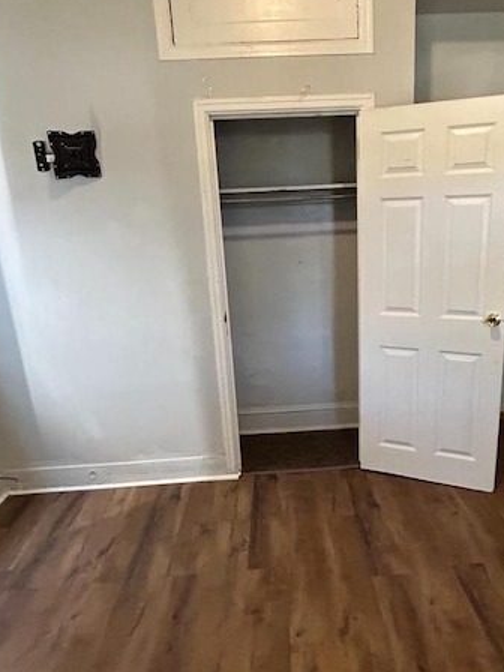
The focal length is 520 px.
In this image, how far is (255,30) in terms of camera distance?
2.64 meters

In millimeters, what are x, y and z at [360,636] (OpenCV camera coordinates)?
(417, 1133, 1888)

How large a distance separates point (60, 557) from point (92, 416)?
802 mm

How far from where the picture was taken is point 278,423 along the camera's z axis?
3.80 meters

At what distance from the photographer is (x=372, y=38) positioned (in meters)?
2.63

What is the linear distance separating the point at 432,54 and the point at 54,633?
3655mm

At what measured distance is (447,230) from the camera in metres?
2.56

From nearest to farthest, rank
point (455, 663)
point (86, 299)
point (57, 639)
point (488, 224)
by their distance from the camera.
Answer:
1. point (455, 663)
2. point (57, 639)
3. point (488, 224)
4. point (86, 299)

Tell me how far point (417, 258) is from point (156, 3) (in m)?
1.78

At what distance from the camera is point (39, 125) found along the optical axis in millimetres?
2783

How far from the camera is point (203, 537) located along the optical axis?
261 cm

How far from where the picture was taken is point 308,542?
8.12 feet

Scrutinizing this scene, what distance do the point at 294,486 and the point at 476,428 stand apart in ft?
3.50

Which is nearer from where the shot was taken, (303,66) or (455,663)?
(455,663)

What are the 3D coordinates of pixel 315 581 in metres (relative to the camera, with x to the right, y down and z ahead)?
(0.29, 1.07, 2.21)

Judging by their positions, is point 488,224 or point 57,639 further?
point 488,224

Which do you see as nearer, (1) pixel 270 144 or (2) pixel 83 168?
(2) pixel 83 168

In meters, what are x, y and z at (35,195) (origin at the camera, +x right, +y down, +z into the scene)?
(-1.10, -0.72, 2.85)

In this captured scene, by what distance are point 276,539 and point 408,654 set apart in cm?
87

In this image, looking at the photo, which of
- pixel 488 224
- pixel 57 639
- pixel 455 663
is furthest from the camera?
pixel 488 224

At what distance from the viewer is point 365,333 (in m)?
2.91

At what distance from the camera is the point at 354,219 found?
11.5ft

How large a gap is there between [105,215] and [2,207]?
526 mm
